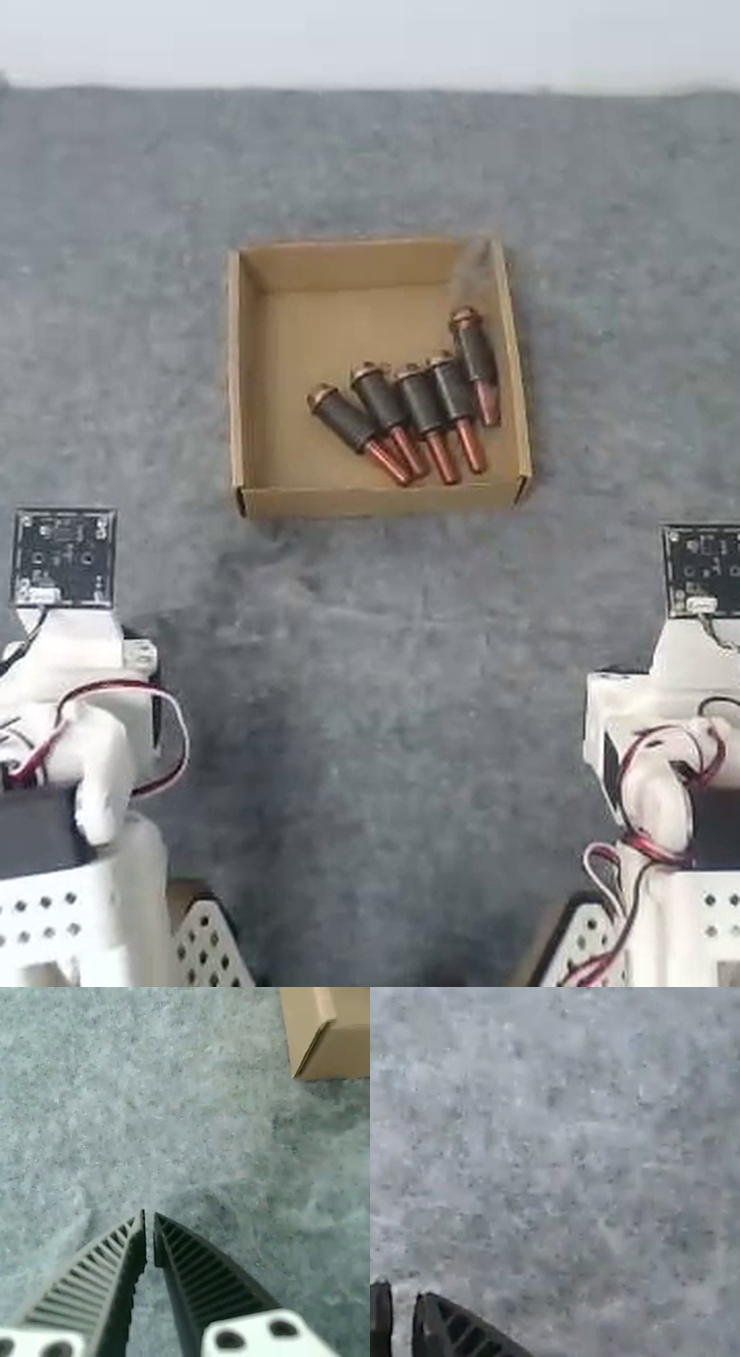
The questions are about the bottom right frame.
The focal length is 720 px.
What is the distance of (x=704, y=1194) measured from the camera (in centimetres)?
14.5

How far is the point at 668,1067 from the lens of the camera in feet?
0.486

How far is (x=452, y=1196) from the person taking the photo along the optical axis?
0.461ft

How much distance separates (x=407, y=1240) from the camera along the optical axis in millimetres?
138

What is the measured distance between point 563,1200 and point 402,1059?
0.141 ft

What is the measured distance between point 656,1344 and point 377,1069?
0.251ft

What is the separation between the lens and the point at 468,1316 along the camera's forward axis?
0.117 metres

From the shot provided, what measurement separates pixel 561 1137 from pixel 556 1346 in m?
0.041

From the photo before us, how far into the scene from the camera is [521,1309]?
0.453 ft

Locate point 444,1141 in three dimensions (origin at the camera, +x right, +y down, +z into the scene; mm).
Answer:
(-22, -6, 142)

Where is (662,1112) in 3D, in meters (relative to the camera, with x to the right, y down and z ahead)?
(0.021, -0.012, 0.147)

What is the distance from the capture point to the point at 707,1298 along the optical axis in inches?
5.58

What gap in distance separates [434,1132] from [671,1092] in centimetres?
4.8

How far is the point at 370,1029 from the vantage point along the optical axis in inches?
5.67

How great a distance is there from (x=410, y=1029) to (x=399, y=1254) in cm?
4.6

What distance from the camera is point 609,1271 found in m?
0.141

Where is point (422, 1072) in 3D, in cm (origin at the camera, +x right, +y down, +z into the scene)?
(-2.7, -2.0, 14.4)
